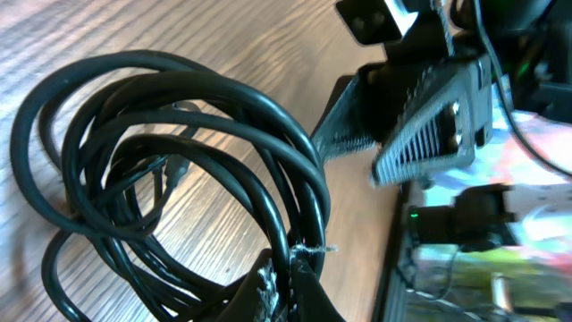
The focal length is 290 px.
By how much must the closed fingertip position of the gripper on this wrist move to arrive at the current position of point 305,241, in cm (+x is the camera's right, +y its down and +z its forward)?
(0.7, -0.7, 0.0)

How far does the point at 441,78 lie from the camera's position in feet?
0.544

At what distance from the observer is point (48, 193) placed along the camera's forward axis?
161 mm

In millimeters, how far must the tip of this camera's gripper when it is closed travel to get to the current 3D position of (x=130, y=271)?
75

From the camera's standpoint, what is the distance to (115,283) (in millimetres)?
178

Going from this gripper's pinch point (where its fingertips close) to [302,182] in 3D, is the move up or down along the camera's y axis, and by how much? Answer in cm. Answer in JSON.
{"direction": "up", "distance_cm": 2.7}

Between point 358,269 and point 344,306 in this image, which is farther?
point 358,269

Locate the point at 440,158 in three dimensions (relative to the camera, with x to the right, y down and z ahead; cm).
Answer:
(9.2, -0.2, 17.3)

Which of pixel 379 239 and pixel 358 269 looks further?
pixel 379 239

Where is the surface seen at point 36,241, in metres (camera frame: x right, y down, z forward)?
(-0.134, 0.042, 0.154)

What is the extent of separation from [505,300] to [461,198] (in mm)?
1246

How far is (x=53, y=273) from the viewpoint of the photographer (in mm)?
153

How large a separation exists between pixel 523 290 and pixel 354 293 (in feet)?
4.902

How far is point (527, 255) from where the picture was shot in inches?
47.42

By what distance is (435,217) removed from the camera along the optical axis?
17.89 inches

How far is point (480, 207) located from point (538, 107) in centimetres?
23.0

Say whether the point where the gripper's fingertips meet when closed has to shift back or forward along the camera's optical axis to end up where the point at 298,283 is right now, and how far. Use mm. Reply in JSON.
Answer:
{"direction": "back", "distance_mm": 26}

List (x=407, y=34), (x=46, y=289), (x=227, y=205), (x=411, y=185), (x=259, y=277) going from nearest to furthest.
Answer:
(x=259, y=277) < (x=46, y=289) < (x=407, y=34) < (x=227, y=205) < (x=411, y=185)

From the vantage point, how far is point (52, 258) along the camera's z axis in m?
0.153

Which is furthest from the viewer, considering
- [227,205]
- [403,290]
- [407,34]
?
[403,290]

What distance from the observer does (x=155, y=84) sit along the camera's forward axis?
0.082 meters

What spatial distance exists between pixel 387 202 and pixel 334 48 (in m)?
0.270

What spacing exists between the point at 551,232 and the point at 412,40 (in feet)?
1.104

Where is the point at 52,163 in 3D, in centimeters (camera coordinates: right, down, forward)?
(-13.4, 0.1, 16.5)

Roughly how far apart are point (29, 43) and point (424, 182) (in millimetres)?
595

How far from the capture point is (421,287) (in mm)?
459

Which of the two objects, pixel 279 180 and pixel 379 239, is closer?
pixel 279 180
